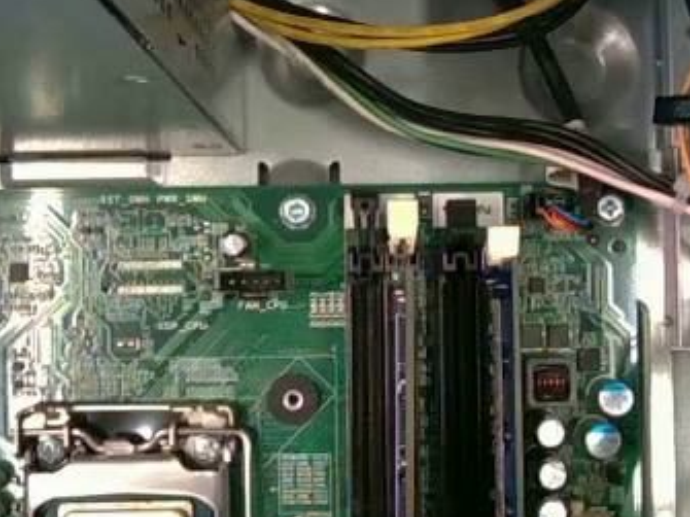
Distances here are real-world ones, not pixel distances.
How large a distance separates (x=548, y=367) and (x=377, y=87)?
0.073 m

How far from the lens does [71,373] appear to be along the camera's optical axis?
0.618 ft

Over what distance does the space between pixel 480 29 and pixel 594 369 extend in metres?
0.080

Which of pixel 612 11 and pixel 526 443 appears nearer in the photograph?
pixel 526 443

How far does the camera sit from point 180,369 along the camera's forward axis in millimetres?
188

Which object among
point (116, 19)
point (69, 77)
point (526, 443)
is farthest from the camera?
point (526, 443)

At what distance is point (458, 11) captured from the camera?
0.200 meters

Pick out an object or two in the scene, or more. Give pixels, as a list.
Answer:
- dark-blue memory stick (410, 394)

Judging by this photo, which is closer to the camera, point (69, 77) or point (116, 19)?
point (116, 19)

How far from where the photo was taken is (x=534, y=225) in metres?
0.188

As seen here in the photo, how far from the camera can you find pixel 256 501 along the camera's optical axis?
18.7 centimetres

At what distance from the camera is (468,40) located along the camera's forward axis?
0.168m

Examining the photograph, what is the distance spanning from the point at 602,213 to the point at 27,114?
125mm

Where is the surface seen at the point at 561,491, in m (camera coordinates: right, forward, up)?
(0.047, 0.178, -0.051)

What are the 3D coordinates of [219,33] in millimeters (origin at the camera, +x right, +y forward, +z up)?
(-25, 163, 45)

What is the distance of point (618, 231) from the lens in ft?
0.620

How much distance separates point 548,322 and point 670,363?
0.036 meters

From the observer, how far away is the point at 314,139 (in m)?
0.200
